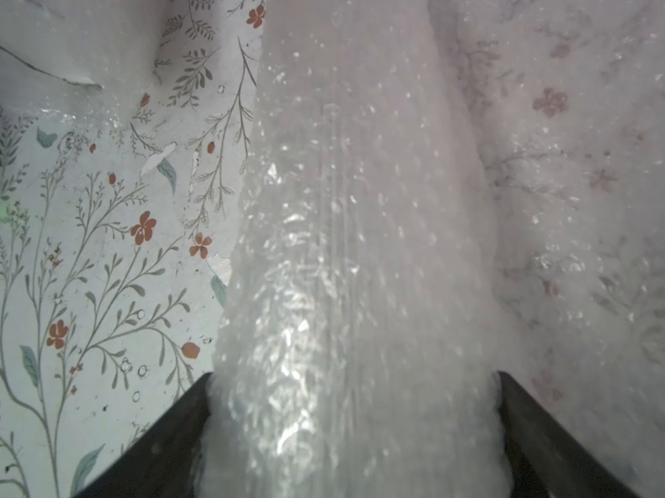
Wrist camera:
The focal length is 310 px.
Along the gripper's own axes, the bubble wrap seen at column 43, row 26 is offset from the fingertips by 189 millimeters left, 102 millimeters up and 148 millimeters forward.
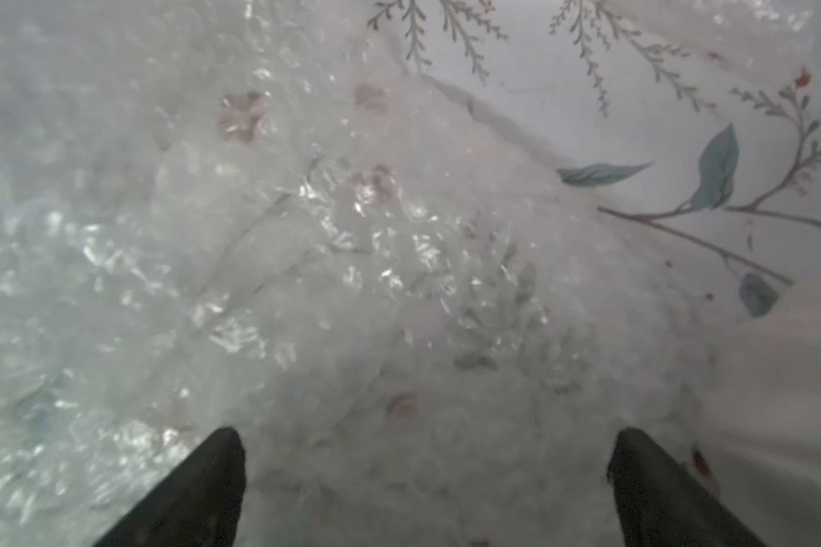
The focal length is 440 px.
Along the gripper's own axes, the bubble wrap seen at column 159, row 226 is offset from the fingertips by 78 millimeters left, 29 millimeters up and 46 millimeters forward.
